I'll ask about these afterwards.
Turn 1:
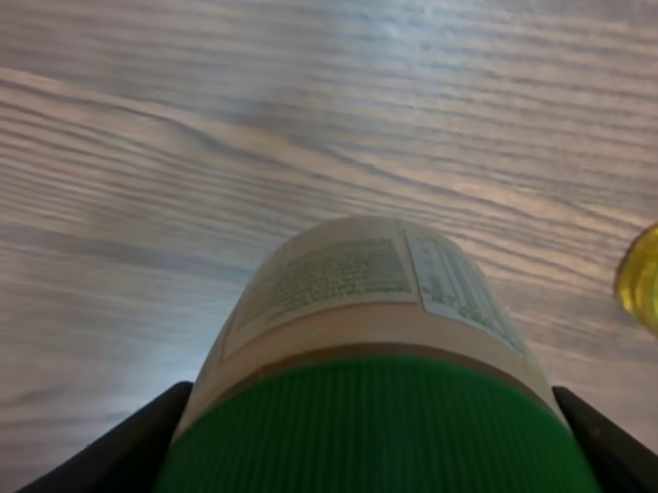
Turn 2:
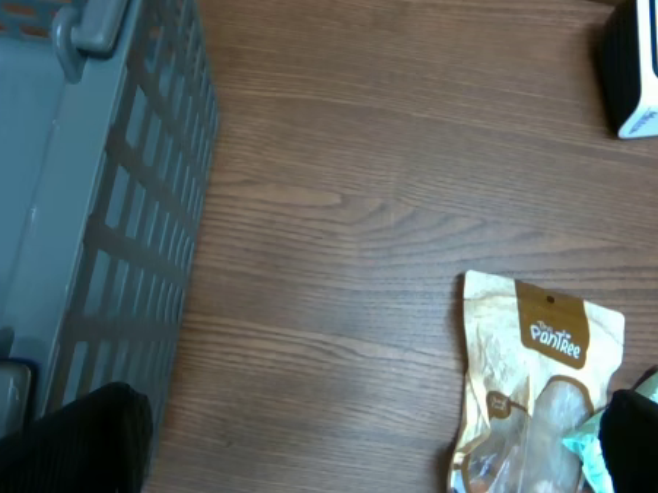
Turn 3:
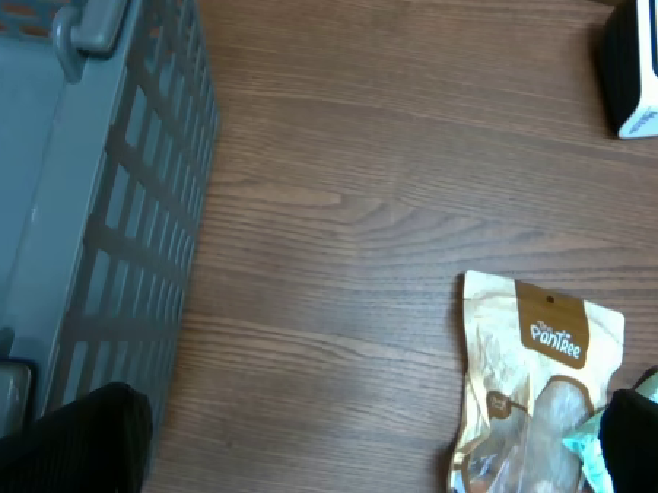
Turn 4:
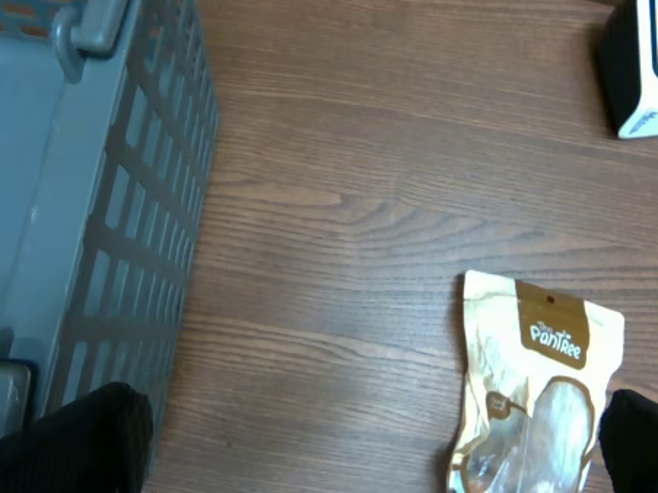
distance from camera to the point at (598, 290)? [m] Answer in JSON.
{"value_m": 0.404}
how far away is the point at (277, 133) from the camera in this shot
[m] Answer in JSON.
{"value_m": 0.431}
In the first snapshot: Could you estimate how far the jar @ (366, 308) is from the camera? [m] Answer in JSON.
{"value_m": 0.076}
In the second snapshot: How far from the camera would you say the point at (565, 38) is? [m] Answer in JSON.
{"value_m": 0.457}
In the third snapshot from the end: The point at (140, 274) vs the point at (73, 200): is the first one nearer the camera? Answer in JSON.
{"value": false}
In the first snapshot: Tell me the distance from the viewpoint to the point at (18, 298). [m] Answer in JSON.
{"value_m": 0.257}
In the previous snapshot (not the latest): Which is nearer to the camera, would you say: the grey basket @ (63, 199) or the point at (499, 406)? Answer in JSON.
{"value": "grey basket @ (63, 199)"}
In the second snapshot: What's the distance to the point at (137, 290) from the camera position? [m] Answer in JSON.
{"value_m": 0.245}
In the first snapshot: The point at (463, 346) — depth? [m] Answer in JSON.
{"value_m": 0.070}
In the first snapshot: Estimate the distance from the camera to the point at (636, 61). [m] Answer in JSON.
{"value_m": 0.224}
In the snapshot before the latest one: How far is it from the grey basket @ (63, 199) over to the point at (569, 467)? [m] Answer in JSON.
{"value_m": 0.391}
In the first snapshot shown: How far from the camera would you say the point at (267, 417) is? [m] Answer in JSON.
{"value_m": 0.062}
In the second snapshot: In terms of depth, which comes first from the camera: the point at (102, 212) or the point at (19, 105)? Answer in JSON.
{"value": "point at (102, 212)"}
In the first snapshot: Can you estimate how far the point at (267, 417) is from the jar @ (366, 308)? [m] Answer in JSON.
{"value_m": 0.023}
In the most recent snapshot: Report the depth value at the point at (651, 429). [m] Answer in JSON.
{"value_m": 0.075}
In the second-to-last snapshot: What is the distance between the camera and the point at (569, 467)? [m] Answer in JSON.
{"value_m": 0.358}
